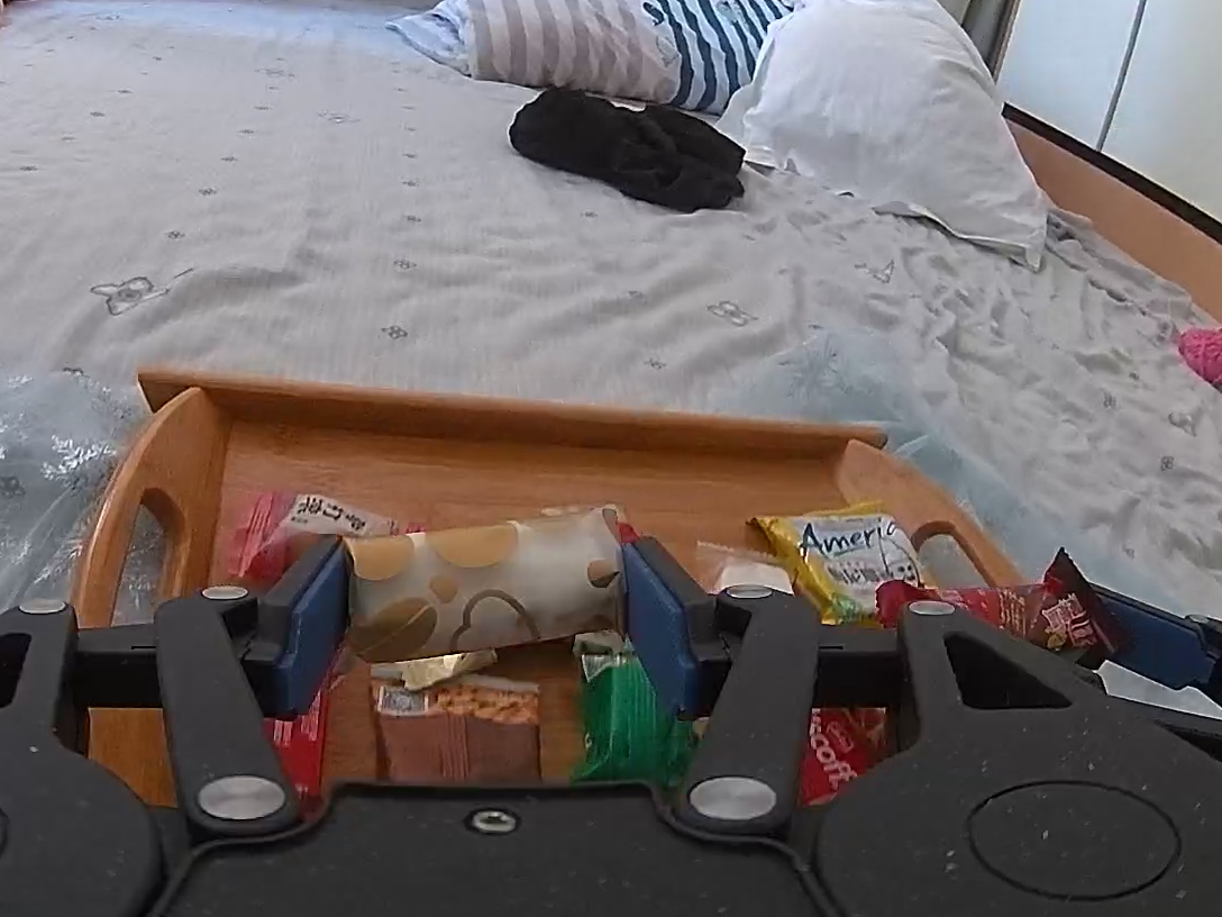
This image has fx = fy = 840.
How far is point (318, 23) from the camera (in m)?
1.248
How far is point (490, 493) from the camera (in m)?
0.350
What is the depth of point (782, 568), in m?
0.321
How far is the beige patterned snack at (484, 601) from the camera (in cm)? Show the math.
True size ≈ 2.2 cm
Endpoints: (475, 528), (490, 647)
Size in the image = √((490 - 475)² + (647 - 528)²) = 120 px
Depth = focal length · true size / size in the image = 840 · 2.2 / 120 = 15.4 cm
